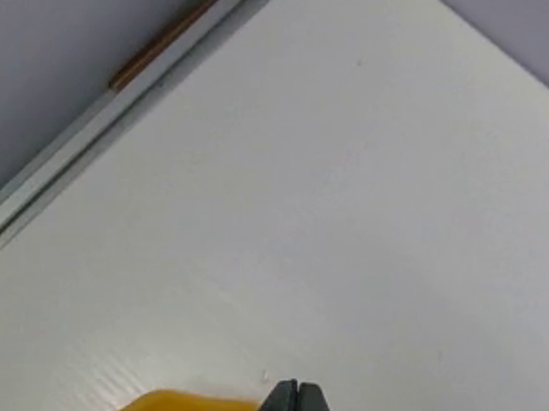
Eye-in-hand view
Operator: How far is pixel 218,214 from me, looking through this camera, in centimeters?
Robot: 43.2 cm or so.
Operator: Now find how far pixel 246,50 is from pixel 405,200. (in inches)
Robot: About 5.3 in.
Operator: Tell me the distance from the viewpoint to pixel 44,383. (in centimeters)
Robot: Estimated at 38.3 cm.
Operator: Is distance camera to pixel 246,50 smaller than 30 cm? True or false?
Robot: false
